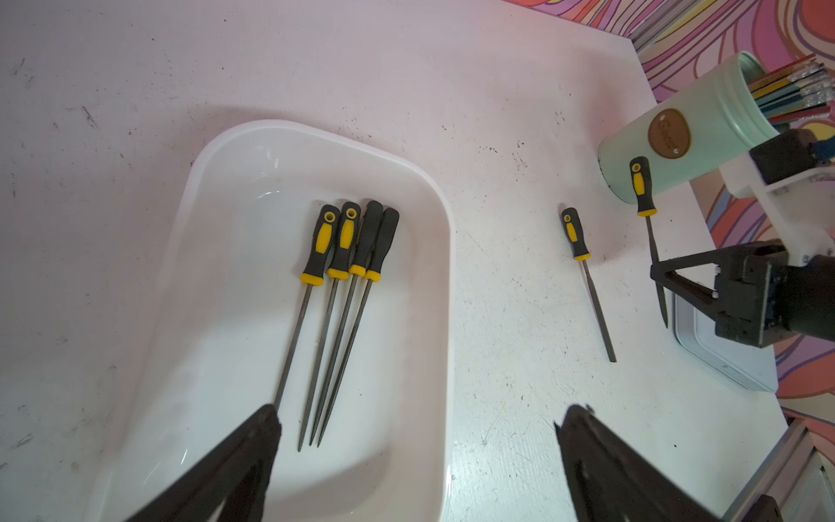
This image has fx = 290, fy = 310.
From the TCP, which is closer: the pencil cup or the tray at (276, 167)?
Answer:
tray
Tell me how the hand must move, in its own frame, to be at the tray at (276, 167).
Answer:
left: 10.5 cm, up: 4.6 cm and forward: 15.9 cm
